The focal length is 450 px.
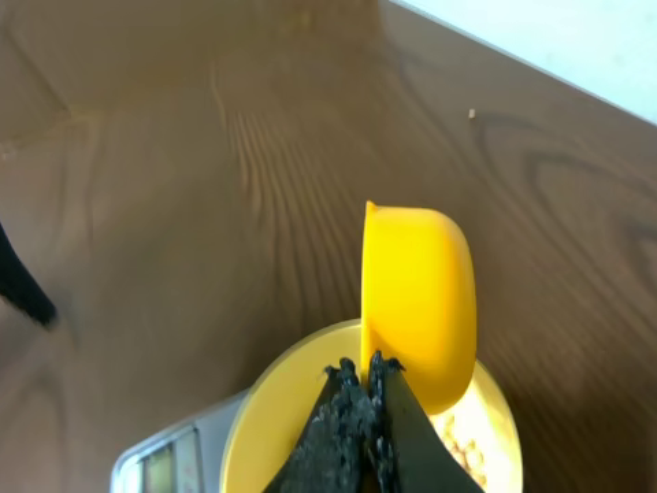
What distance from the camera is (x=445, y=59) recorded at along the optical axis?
564mm

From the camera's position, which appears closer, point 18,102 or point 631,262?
point 631,262

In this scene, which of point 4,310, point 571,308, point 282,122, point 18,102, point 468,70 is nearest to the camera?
point 571,308

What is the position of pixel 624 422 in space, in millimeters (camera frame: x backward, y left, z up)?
(-224, -156, -92)

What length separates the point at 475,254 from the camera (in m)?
0.331

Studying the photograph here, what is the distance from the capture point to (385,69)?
0.596 m

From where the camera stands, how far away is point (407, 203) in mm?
395

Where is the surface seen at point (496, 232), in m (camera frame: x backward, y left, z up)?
(-0.340, -0.131, 0.011)

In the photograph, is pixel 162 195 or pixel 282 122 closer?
pixel 162 195

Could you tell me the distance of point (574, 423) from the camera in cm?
23.1

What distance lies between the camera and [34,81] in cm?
76.7

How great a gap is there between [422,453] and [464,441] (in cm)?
13.2

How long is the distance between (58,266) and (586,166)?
1.759 ft

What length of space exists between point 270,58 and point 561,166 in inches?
21.52

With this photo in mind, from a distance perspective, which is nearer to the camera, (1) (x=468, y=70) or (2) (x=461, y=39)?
(1) (x=468, y=70)

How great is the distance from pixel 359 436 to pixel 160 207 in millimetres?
493

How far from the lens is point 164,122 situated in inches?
27.12

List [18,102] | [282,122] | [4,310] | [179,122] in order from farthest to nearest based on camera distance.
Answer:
[18,102], [179,122], [282,122], [4,310]

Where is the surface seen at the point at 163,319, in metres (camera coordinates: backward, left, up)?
(-0.387, 0.140, -0.062)

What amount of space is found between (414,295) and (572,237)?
0.846 ft

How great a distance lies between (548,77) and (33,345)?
57.8 centimetres

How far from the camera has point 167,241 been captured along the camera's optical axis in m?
0.466

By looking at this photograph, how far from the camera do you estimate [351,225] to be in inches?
15.61
